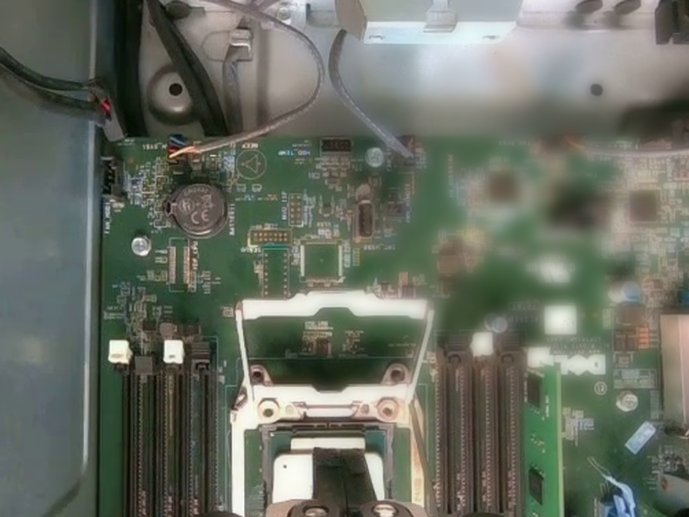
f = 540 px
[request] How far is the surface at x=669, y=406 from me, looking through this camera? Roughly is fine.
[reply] Roughly 9 inches
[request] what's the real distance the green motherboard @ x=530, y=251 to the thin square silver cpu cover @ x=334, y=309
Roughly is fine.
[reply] Roughly 3 inches
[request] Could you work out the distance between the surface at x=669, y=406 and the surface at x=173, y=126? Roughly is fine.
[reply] Roughly 9 inches
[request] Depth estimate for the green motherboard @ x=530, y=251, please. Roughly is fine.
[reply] Roughly 9 inches
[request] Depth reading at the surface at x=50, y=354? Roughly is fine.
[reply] Roughly 7 inches
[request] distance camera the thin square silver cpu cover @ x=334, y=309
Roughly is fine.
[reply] Roughly 9 inches
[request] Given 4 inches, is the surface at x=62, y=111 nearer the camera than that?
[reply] No
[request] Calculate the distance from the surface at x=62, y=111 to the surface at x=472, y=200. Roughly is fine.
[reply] Roughly 6 inches
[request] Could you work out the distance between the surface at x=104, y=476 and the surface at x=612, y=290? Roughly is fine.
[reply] Roughly 8 inches
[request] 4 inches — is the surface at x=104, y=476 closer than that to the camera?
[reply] No
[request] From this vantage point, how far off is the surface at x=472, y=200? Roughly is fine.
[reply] Roughly 9 inches
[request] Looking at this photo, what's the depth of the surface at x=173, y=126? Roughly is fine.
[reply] Roughly 9 inches
